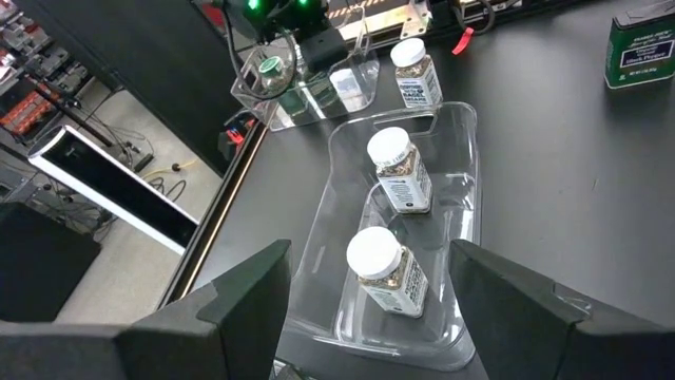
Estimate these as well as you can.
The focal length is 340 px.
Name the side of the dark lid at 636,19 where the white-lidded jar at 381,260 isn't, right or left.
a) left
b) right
b
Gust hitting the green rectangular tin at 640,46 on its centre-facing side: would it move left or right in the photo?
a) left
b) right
b
